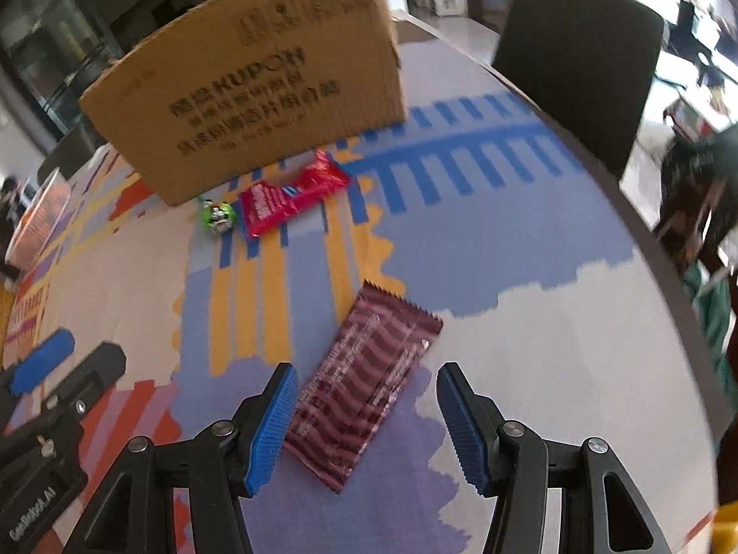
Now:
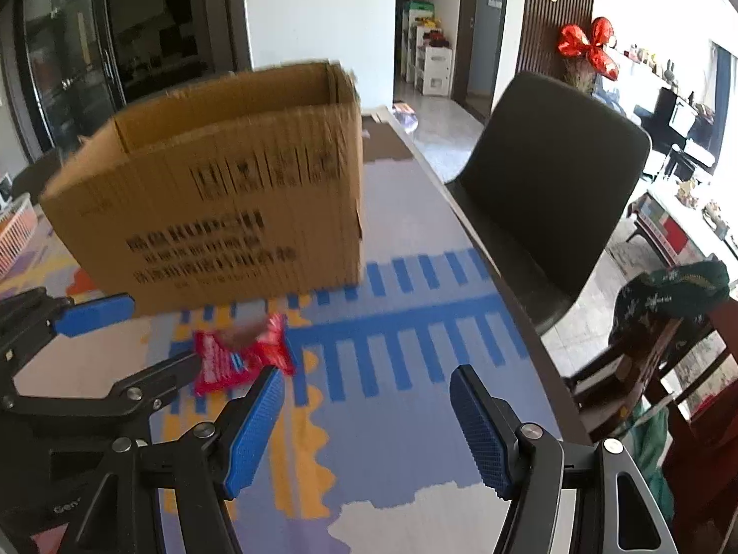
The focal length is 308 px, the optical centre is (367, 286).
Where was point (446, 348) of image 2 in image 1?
[501, 161]
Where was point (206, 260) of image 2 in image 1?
[251, 108]
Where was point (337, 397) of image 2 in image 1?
[397, 210]
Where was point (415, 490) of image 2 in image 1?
[498, 292]
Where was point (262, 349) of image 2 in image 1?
[313, 172]
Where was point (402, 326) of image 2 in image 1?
[454, 146]
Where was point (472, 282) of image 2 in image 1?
[515, 115]
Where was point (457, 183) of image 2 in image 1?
hidden
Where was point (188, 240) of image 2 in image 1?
[233, 90]
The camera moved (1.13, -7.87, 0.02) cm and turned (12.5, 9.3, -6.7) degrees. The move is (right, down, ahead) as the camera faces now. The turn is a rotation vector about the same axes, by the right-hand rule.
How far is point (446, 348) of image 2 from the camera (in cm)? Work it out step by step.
Same point in image 1: (501, 161)
Lens distortion: too large to triangulate
Estimated depth ≈ 21.5 cm
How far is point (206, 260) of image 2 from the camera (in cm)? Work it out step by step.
Same point in image 1: (251, 108)
Lens distortion: too large to triangulate
Estimated depth ≈ 19.1 cm
